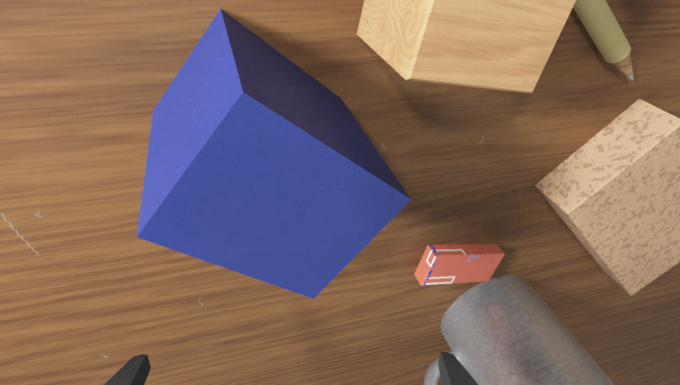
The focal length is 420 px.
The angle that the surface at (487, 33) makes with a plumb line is 90 degrees.
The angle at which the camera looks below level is 50 degrees.
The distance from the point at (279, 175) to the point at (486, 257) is 8.0 inches.
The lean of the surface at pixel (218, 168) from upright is 90 degrees.
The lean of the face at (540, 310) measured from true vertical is 0 degrees.
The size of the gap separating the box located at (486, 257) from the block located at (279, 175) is 4.5 inches.
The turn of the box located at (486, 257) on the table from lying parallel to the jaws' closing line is 14 degrees.
